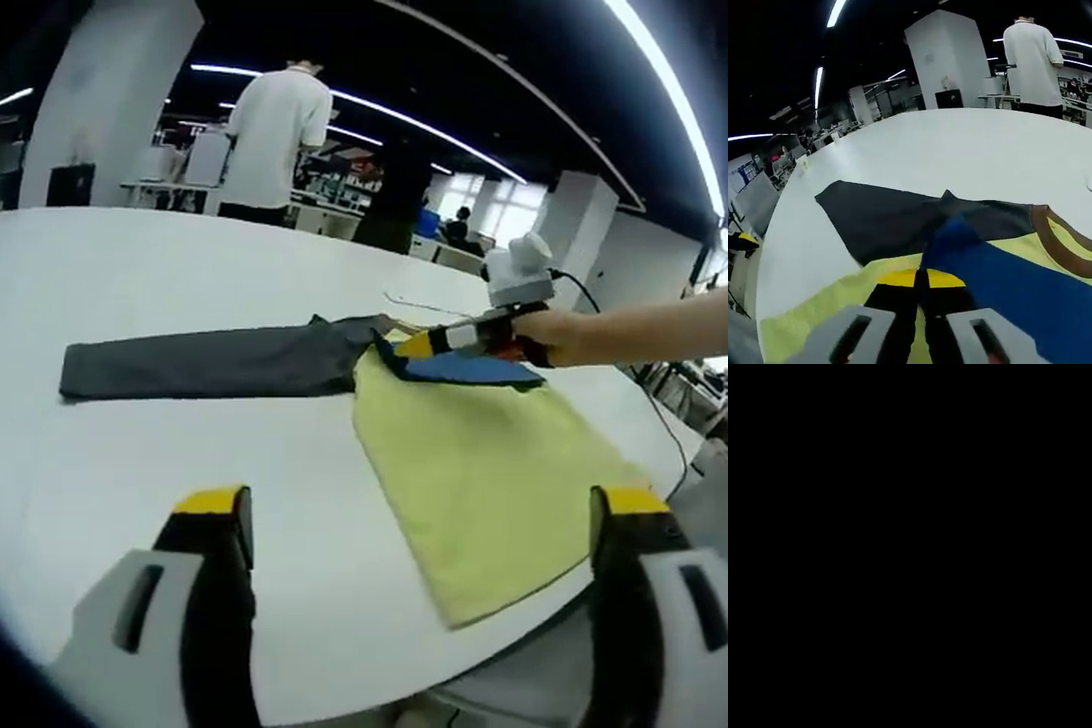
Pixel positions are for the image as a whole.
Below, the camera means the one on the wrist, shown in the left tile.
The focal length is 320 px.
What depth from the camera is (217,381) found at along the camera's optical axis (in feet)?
0.886

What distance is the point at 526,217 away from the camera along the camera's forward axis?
191.88 inches

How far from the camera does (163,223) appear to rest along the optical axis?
722 mm

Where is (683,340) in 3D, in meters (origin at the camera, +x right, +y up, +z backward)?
(0.303, 0.021, -0.191)

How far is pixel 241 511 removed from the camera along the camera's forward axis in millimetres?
91

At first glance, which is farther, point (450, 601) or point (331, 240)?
point (331, 240)

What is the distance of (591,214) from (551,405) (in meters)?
4.607

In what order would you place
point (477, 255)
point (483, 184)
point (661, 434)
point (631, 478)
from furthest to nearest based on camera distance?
point (483, 184)
point (477, 255)
point (661, 434)
point (631, 478)

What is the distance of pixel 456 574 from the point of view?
168 millimetres

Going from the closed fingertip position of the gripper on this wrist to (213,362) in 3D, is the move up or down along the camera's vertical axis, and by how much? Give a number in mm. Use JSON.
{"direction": "up", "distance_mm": 48}

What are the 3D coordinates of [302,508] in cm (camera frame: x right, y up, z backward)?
(-4.3, -9.3, -19.1)

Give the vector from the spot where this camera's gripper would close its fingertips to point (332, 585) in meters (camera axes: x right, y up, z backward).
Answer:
(-0.041, -0.076, -0.025)

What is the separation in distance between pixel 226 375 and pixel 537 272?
328mm

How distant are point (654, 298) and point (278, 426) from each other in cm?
526.4

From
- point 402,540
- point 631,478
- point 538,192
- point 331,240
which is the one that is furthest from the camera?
point 538,192

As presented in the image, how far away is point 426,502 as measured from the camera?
219mm

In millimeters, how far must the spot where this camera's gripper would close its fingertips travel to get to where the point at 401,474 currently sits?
122

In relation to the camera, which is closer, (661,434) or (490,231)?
(661,434)

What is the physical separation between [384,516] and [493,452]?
0.469ft

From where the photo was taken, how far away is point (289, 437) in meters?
0.245

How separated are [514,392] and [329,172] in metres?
5.956

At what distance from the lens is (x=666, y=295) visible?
2.981 metres

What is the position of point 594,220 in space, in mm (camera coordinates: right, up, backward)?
(3213, 2092, -3366)

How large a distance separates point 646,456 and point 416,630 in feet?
1.545

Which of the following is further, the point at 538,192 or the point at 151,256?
the point at 538,192

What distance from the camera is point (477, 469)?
26.2cm

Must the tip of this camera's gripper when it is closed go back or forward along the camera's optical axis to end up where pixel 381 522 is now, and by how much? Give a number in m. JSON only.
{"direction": "forward", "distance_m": 0.073}
